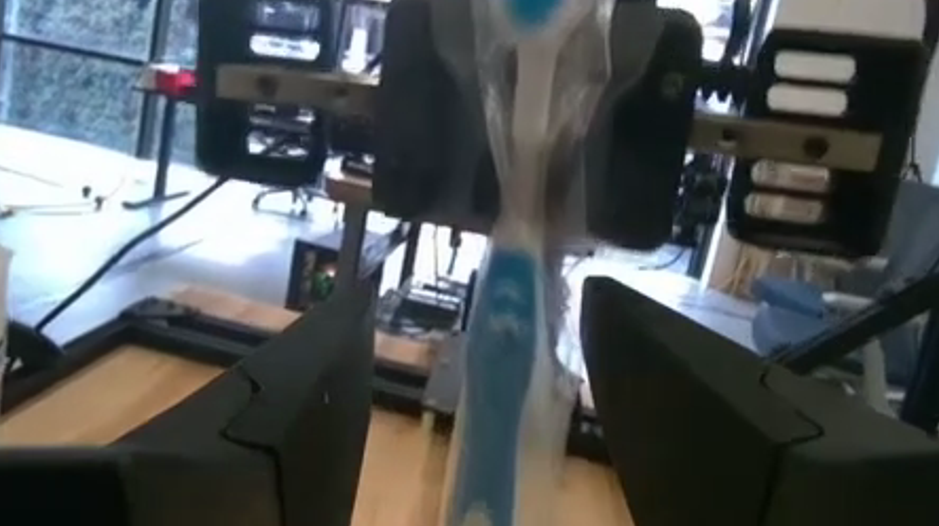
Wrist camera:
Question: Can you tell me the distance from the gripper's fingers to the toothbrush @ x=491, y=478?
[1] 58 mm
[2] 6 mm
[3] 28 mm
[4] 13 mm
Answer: 3

